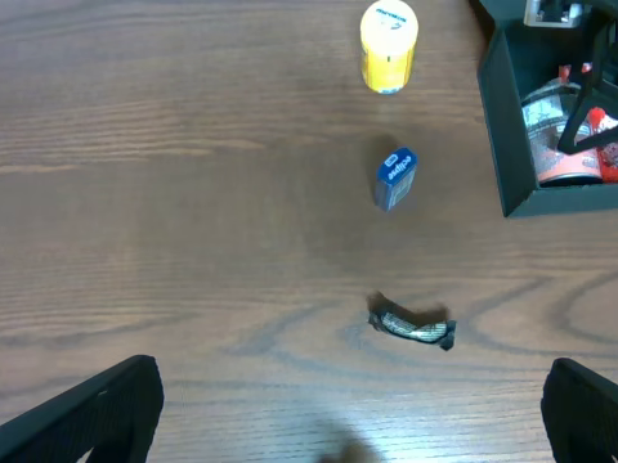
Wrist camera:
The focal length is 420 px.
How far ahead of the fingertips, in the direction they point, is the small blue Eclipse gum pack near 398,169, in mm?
293 millimetres
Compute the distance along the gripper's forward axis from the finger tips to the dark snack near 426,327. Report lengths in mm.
236 millimetres
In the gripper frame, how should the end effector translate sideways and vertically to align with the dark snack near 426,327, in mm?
right 73 millimetres, down 177 millimetres
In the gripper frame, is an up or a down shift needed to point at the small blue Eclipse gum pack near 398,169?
down
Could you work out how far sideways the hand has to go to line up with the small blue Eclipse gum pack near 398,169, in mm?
right 46 millimetres
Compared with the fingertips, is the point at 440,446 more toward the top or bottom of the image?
bottom
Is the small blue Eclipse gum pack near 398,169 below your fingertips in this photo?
no
